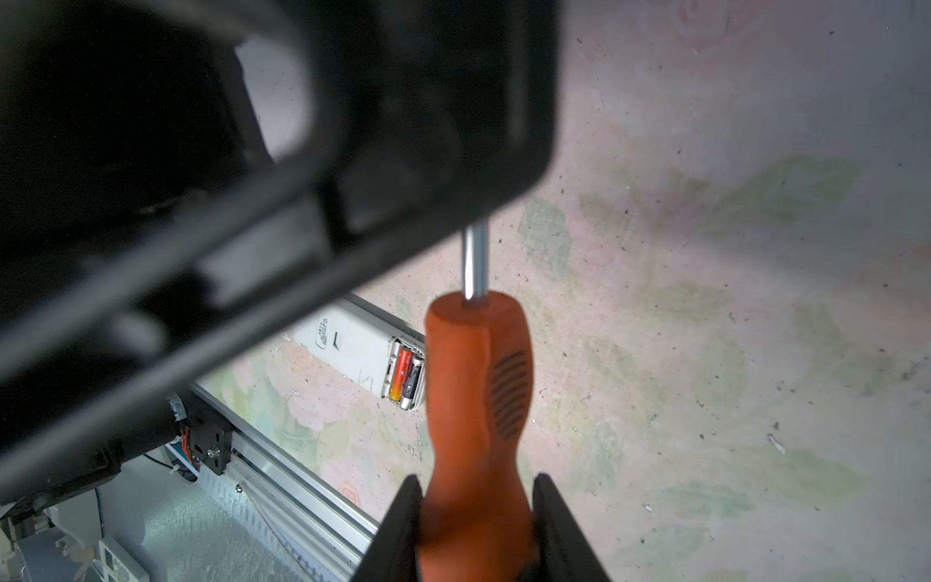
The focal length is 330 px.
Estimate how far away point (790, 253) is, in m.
0.16
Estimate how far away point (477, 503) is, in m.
0.07
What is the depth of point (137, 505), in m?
0.53
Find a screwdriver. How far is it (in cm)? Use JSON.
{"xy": [476, 518], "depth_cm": 7.0}
